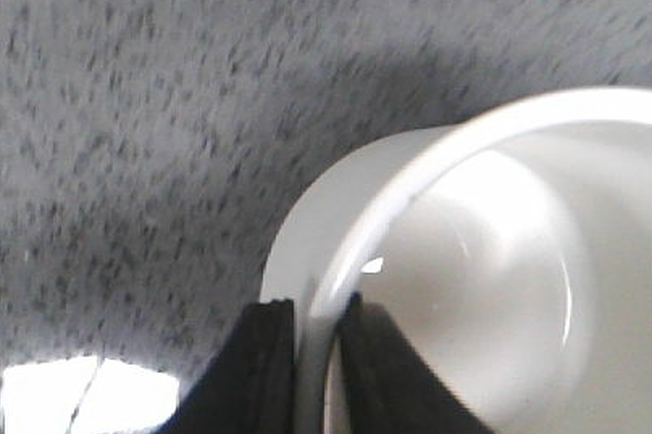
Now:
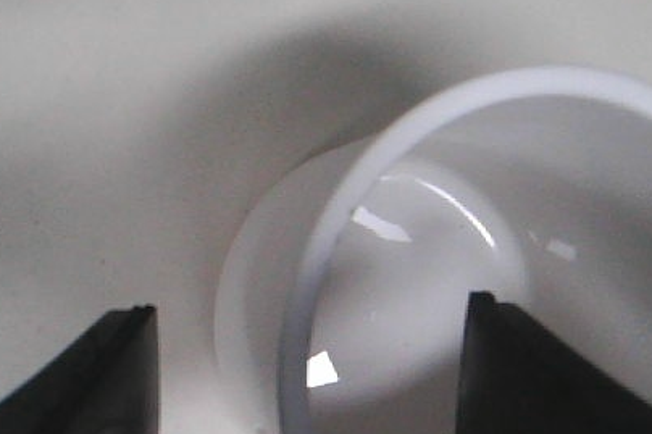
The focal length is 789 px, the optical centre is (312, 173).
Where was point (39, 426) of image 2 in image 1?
on the gripper
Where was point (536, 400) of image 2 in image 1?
on the gripper
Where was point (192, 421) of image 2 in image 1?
out of view
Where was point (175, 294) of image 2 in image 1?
out of view
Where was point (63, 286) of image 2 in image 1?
out of view
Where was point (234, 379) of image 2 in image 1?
out of view
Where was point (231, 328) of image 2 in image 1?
out of view
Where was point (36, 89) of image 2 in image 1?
out of view
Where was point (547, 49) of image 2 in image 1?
out of view
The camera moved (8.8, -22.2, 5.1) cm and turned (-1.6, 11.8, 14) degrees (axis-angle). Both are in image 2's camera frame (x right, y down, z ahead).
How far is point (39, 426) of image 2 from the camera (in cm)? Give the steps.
Match in image 1: it moves with the camera, so can't triangulate
Estimated depth ≈ 8.3 cm
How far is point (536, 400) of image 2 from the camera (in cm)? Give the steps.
Match in image 1: it moves with the camera, so can't triangulate
Estimated depth ≈ 9.3 cm
